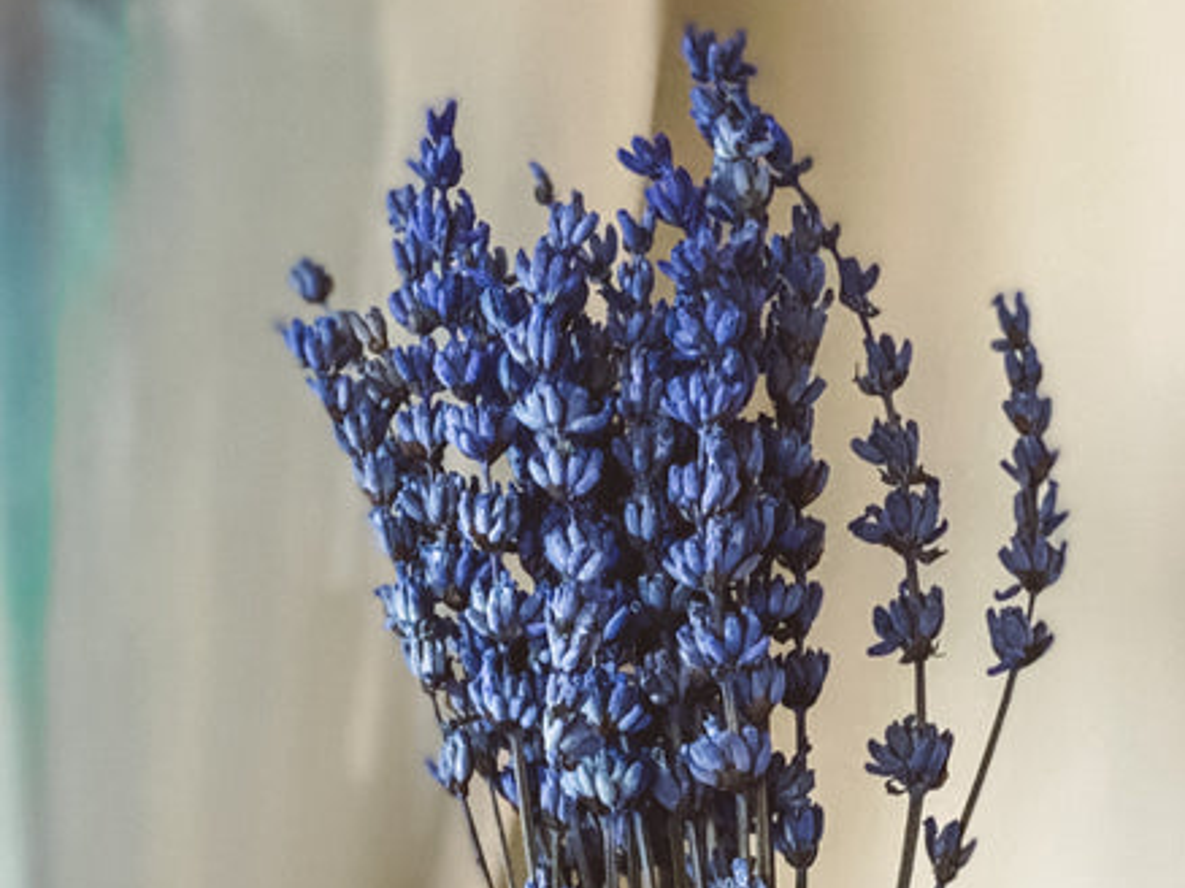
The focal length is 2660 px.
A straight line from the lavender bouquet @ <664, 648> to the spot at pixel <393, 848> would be 12.4cm long.
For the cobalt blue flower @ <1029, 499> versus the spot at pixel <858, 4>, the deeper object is the spot at pixel <858, 4>.
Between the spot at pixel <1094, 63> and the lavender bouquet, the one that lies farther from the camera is the spot at pixel <1094, 63>.
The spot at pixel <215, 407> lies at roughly 49.0cm from the camera.
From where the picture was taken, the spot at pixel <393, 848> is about 52.4cm away.
